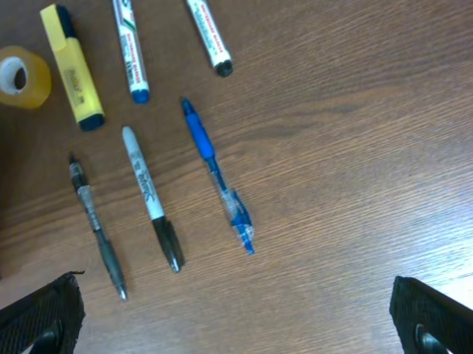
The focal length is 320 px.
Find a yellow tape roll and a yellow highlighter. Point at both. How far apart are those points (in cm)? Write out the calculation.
Yellow tape roll: at (18, 73), depth ≈ 31.0 cm
Yellow highlighter: at (77, 79), depth ≈ 28.7 cm
Difference across the image ≈ 7.1 cm
Depth difference = 31.0 − 28.7 = 2.3 cm
Distance = √(difference across the image² + depth difference²) = √(7.1² + 2.3²) = 7.5 cm
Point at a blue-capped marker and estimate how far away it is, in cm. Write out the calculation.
Pixel: (233, 204)
Edge pixels: (186, 99), (254, 252)
Size in the image = √((254 − 186)² + (252 − 99)²) = 167 px
Physical size ≈ 14.4 cm
Depth = focal length × physical size ÷ size in the image = 320 × 14.4 ÷ 167 = 27.6 cm
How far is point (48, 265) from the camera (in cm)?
31.4
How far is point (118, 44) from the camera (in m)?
0.295
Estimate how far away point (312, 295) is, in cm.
26.6
